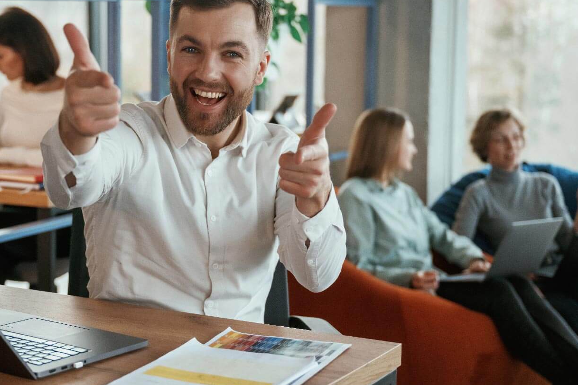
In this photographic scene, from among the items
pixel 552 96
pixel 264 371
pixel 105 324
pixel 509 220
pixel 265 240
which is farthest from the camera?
pixel 552 96

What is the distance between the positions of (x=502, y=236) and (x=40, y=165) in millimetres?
1914

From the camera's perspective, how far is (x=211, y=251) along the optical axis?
6.15 ft

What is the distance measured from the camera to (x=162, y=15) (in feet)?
12.8

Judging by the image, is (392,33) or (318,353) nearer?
(318,353)

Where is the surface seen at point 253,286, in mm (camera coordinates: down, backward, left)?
(189, -1939, 72)

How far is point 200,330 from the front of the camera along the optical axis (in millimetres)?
1571

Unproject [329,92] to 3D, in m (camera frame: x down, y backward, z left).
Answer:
(-0.55, -5.33, -0.22)

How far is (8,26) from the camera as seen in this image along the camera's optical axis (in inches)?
145

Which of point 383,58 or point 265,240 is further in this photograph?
point 383,58

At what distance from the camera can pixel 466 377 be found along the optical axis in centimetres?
319

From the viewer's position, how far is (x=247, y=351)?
1.43 m

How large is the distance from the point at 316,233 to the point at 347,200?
5.75 ft

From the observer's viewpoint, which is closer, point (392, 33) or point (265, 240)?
point (265, 240)

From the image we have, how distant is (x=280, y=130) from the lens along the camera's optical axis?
2.08 metres

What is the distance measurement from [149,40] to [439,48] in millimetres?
1686

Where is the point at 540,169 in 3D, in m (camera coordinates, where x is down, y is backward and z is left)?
(-0.10, -4.53, -1.16)

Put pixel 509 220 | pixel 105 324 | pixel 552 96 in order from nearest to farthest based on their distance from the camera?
pixel 105 324
pixel 509 220
pixel 552 96

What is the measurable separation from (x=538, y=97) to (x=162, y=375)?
4.26 metres

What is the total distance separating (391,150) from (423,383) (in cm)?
87

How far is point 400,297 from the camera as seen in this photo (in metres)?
3.19

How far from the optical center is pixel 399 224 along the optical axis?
11.7 ft

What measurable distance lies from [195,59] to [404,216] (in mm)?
1848
